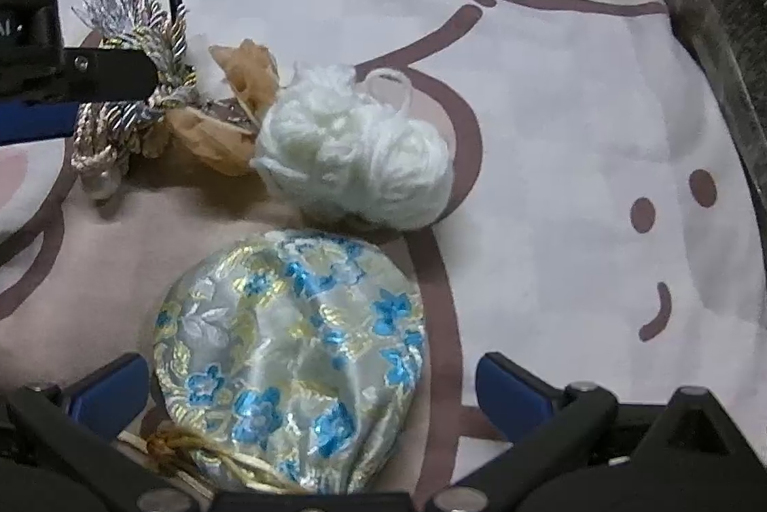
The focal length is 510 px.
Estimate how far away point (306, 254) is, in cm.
16.5
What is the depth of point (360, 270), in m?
0.163
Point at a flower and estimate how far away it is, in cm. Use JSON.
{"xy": [333, 428], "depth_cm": 13.7}
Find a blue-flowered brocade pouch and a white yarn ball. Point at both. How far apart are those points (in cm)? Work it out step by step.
Blue-flowered brocade pouch: at (292, 342), depth ≈ 15.0 cm
White yarn ball: at (337, 151), depth ≈ 15.5 cm
Difference across the image ≈ 5.9 cm
Depth difference = 15.5 − 15.0 = 0.5 cm
Distance = √(difference across the image² + depth difference²) = √(5.9² + 0.5²) = 5.9 cm
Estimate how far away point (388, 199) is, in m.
0.164
